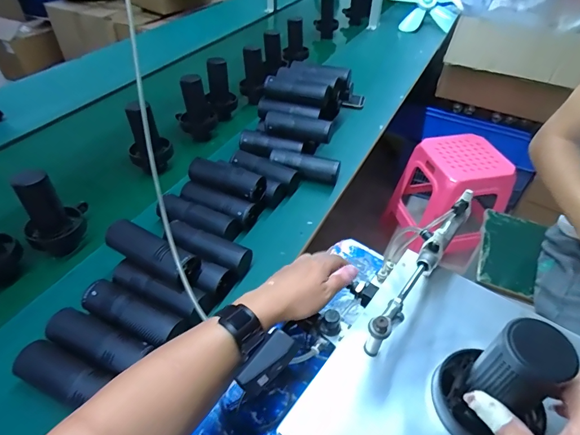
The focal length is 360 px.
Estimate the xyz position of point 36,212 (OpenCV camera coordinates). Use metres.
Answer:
(-0.432, -0.009, 0.617)

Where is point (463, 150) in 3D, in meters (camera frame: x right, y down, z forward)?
(0.704, -0.275, 1.494)

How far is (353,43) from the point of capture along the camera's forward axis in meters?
1.651

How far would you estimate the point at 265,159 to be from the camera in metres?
0.850

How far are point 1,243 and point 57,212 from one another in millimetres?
143

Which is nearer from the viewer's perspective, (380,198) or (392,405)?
(392,405)

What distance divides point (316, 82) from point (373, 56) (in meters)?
0.737

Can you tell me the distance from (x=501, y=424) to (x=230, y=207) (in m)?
0.548

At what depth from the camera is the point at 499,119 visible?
164.3 centimetres

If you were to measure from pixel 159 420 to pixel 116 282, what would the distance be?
325 millimetres

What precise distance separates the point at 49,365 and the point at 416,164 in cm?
144.1

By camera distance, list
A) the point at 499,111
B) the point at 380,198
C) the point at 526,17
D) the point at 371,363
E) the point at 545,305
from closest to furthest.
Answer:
the point at 371,363, the point at 545,305, the point at 526,17, the point at 499,111, the point at 380,198

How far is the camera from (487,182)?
1.401m

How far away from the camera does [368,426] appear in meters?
0.364

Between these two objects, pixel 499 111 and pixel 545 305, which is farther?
pixel 499 111

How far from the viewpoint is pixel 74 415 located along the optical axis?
0.307 metres

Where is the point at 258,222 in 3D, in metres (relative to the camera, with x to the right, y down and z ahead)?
(-0.067, 0.011, 0.785)

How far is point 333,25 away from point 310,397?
1.628 meters

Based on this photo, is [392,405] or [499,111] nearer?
[392,405]

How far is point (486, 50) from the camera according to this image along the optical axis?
1.453 meters

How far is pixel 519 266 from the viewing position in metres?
0.818

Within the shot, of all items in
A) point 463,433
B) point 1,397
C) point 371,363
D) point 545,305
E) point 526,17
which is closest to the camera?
point 463,433

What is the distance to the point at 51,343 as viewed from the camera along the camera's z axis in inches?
20.12
